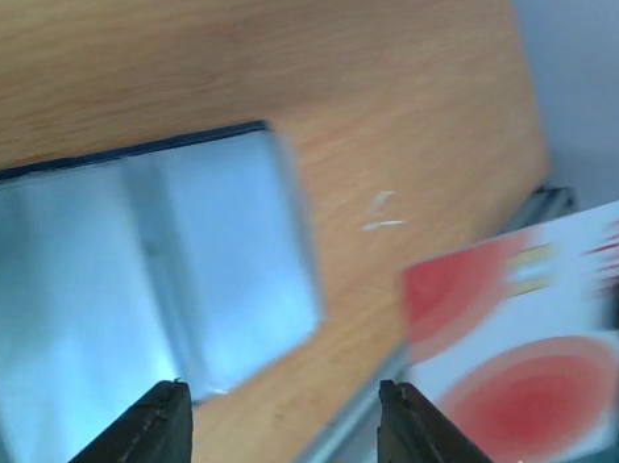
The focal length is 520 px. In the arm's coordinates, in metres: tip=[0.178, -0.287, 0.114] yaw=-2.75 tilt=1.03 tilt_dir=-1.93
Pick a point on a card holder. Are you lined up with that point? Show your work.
Card holder: pixel (65, 284)
Spot straight below the gripper: (56, 381)
Error right in the image: about -0.001 m
Error up in the image: about 0.029 m
Image right, in the arm's axes = (cos(yaw), sin(yaw)) = (cos(-2.75), sin(-2.75)) = (-0.924, -0.382)
Image up, in the arm's axes = (-sin(yaw), cos(yaw)) = (0.382, -0.924)
Move = error right * image right + error up * image up = -0.001 * (-0.924, -0.382) + 0.029 * (0.382, -0.924) = (0.012, -0.026) m
Goal = tip + move = (0.178, -0.287) + (0.012, -0.026) = (0.190, -0.313) m
Distance to move = sqrt(0.012^2 + (-0.026)^2) = 0.029 m
Lined up (within 0.02 m)? 0.029 >= 0.02, so no
